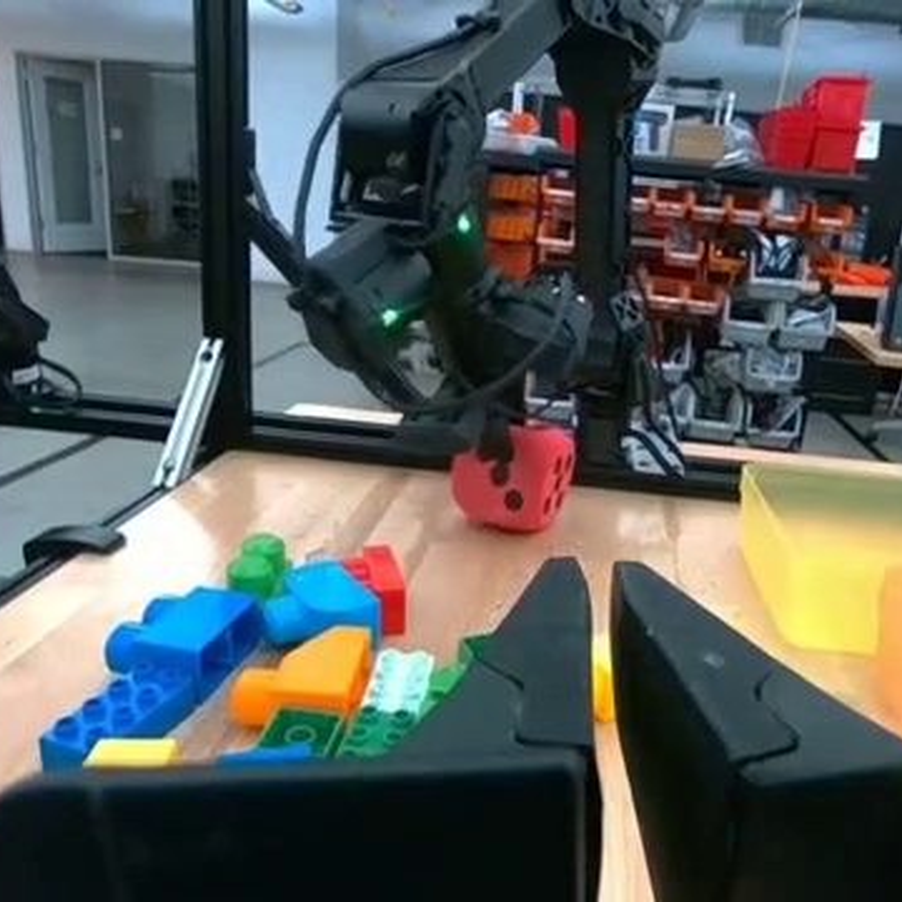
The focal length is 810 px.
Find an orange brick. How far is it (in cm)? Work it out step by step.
Pixel: (314, 680)
Edges: (233, 682), (368, 670)
Size in the image = √((368 − 233)² + (682 − 670)²) = 136 px
True size ≈ 6.4 cm
Depth = focal length × true size ÷ size in the image = 810 × 6.4 ÷ 136 = 38.1 cm
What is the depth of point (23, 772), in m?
0.354
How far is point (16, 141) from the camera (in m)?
4.735
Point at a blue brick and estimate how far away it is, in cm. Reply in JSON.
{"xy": [141, 705], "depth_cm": 37.6}
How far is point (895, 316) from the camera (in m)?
2.249
